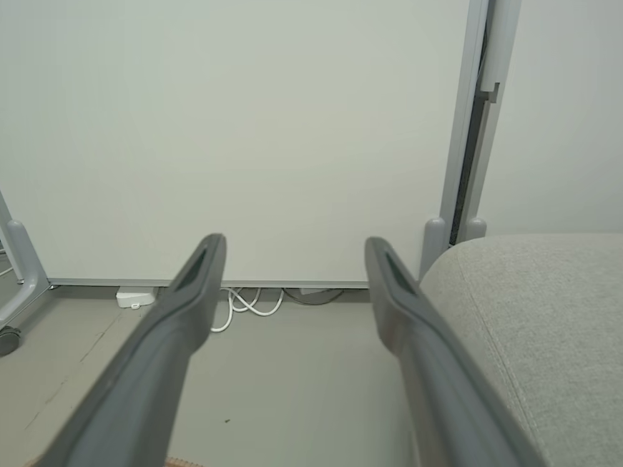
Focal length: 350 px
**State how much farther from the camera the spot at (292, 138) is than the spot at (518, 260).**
26.6 cm.

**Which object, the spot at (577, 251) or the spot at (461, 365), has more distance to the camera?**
The spot at (577, 251).

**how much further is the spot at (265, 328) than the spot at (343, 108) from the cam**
17.1 cm.

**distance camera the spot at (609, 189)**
67.2 cm.

